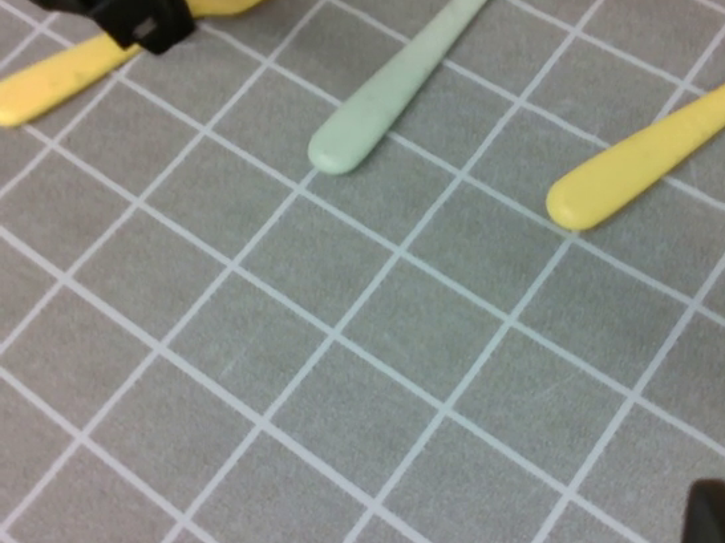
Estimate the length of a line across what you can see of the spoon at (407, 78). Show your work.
Physical size ≈ 1.7 cm
Edge pixels: (389, 60), (419, 90)
Apparent size = sqrt((419 - 389)^2 + (90 - 60)^2) = 42 px
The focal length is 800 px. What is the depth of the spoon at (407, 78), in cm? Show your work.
Depth = focal length * physical size / apparent size = 800 * 1.7 / 42 = 32.4 cm
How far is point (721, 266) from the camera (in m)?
0.273
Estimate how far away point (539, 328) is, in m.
0.270
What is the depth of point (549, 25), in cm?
31.6
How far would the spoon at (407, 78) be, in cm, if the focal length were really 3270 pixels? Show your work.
Depth = focal length * physical size / apparent size = 3270 * 1.7 / 42 = 132.4 cm
